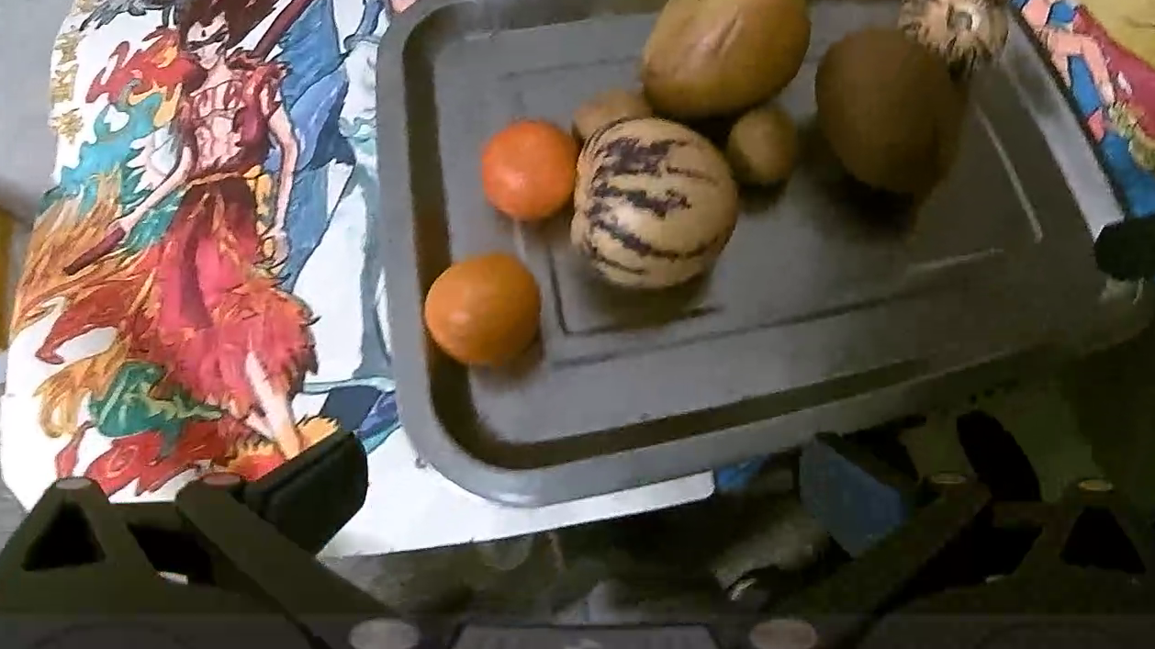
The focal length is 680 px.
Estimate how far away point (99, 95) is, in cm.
23.8
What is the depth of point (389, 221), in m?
0.22
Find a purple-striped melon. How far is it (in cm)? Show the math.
Position in the image: (654, 202)
Edge pixels: (646, 292), (664, 119)
Apparent span = √((664 - 646)² + (292 - 119)²) = 174 px
Physical span ≈ 5.1 cm
Depth = focal length × physical span / apparent span = 680 × 5.1 / 174 = 19.9 cm
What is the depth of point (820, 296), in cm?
22.6
